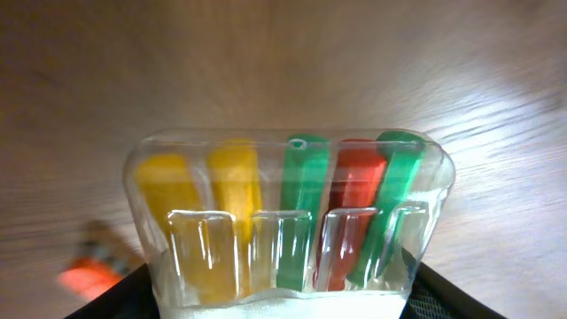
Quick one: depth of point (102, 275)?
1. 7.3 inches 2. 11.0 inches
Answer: 1. 7.3 inches
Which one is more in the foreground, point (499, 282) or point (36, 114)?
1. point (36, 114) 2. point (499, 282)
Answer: 1. point (36, 114)
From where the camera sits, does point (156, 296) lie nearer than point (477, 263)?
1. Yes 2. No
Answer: 1. Yes
